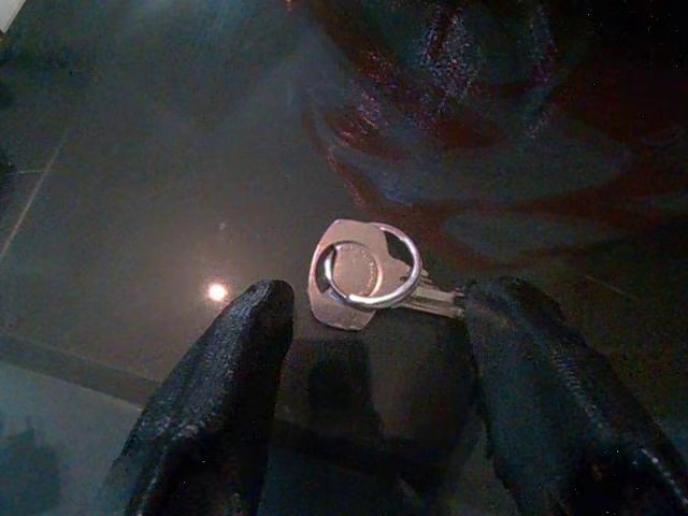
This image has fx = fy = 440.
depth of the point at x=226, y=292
129 millimeters
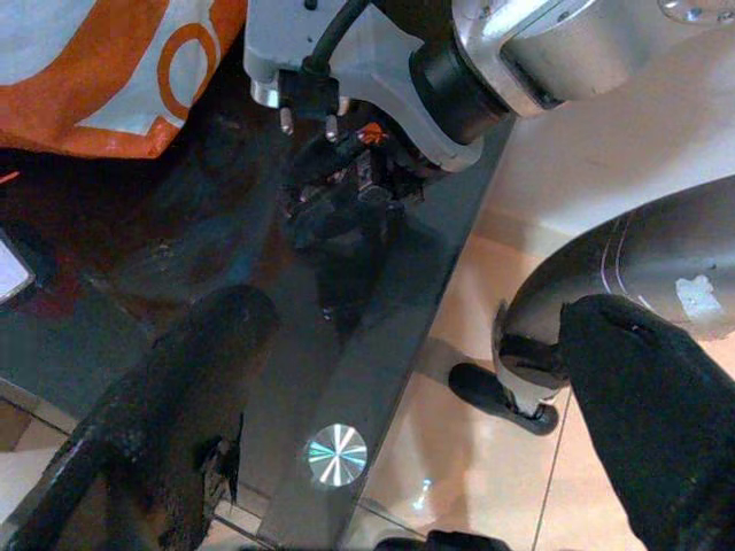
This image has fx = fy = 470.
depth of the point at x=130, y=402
61 millimeters
